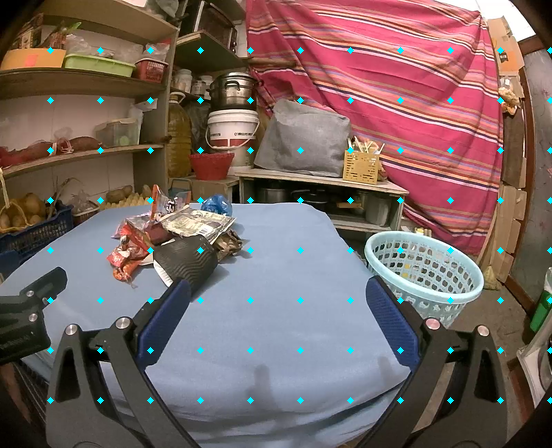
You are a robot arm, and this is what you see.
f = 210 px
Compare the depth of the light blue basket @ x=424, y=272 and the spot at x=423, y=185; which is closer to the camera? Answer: The light blue basket @ x=424, y=272, it seems.
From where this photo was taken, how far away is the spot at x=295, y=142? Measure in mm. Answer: The depth is 954mm.
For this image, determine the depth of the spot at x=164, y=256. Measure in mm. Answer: That's 241mm.
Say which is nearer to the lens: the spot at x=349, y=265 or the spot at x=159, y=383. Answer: The nearer one is the spot at x=159, y=383.
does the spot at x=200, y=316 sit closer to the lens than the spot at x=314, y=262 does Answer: yes
